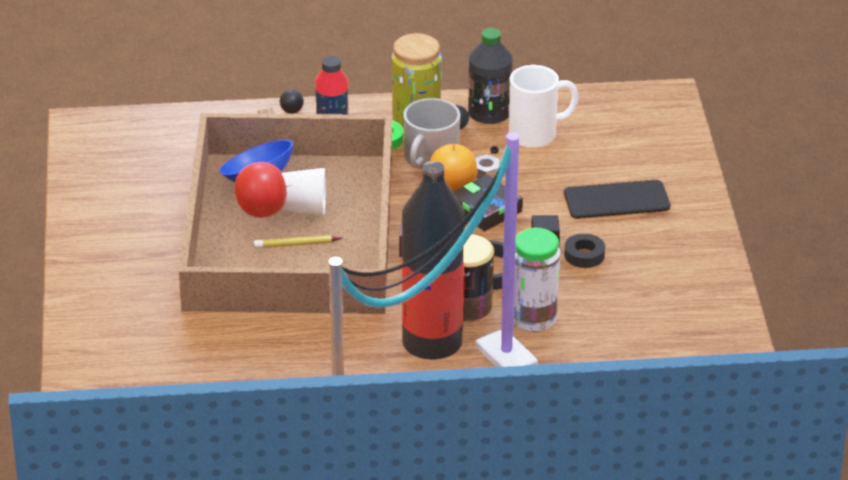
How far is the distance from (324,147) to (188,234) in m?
0.359

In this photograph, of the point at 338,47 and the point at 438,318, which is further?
the point at 338,47

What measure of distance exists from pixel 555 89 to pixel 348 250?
0.444 metres

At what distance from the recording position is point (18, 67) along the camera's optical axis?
5.771 meters

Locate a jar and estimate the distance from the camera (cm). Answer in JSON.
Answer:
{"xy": [536, 280], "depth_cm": 402.2}

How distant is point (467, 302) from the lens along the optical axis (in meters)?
4.079

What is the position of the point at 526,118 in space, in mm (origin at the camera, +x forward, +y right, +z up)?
(4421, 161, 191)

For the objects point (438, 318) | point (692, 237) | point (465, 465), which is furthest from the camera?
point (692, 237)

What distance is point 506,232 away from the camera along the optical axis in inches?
153.34

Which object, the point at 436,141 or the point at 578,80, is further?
the point at 578,80

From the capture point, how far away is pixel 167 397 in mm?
3522

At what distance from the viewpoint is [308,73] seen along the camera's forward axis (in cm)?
575.9

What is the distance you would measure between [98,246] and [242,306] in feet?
0.902

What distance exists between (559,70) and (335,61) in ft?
4.623

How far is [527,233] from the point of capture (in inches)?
158.82

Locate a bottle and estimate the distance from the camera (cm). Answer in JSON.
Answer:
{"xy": [489, 79], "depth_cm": 444.9}

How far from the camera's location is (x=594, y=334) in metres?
4.084

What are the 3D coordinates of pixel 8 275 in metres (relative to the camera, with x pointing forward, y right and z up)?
(5.226, -0.773, -0.066)

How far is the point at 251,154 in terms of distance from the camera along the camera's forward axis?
438.7 centimetres
